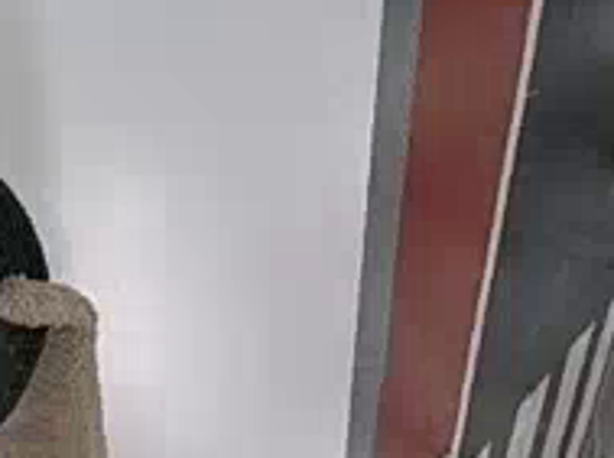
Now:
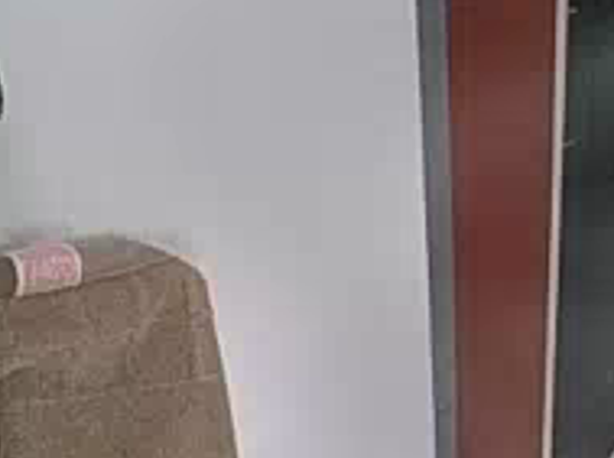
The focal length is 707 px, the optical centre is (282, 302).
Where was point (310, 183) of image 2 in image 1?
[257, 128]
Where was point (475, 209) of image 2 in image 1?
[431, 150]
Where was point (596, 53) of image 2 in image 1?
[572, 5]
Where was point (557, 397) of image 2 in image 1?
[483, 341]
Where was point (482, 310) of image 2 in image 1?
[424, 250]
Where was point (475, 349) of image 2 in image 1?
[412, 287]
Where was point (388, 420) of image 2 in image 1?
[309, 362]
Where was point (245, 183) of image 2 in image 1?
[190, 123]
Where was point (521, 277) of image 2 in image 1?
[466, 222]
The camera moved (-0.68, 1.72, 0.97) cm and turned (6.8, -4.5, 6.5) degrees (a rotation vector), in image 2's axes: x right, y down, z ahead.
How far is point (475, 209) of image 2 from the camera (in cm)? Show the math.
Same point in image 1: (431, 150)
Lens distortion: small
Corrected for the turn = (431, 150) rotated by (-6.8, 4.5, -6.5) degrees = (473, 215)
Parallax in y = 215 - 209 = 6 px, too small to triangulate
Estimated depth ≈ 235.7 cm
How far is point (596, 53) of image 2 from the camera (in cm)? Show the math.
Same point in image 1: (572, 5)
Lens distortion: small
Corrected for the turn = (572, 5) rotated by (-6.8, 4.5, -6.5) degrees = (593, 58)
Parallax in y = 58 - 53 = 5 px, too small to triangulate
Estimated depth ≈ 302.0 cm
